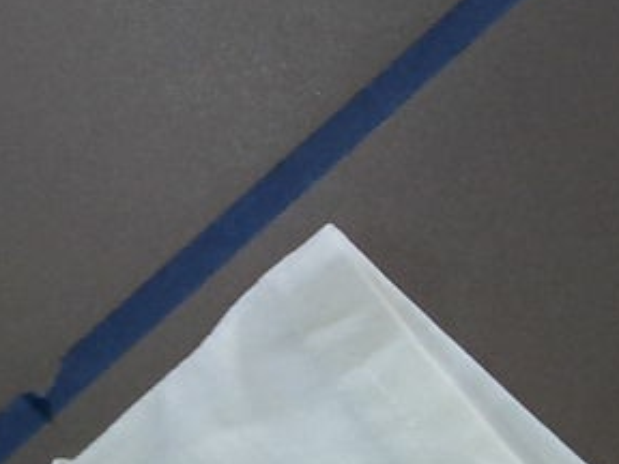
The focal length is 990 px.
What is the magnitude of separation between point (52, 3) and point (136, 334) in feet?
0.329

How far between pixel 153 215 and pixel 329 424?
0.066 m

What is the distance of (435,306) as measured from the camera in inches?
8.35

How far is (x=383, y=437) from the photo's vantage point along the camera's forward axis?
201 millimetres

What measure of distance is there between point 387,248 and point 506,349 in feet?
0.110

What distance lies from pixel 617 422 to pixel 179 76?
130mm

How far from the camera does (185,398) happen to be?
212mm

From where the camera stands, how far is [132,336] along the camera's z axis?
8.71 inches

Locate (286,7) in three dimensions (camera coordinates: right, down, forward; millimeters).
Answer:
(-6, -56, 250)

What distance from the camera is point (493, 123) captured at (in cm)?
22.7

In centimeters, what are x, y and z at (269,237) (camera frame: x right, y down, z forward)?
(-0.9, 0.1, 22.5)

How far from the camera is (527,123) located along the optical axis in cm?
22.6

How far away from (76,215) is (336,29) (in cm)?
7.8

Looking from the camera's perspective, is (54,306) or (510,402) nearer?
(510,402)

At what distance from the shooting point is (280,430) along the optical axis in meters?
0.205

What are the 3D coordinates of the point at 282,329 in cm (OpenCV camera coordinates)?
(-0.6, 2.1, 21.5)

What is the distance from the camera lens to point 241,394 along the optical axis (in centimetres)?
21.0

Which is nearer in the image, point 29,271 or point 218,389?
point 218,389

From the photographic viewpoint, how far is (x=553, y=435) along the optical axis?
0.198 meters

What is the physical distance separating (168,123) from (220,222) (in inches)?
1.23
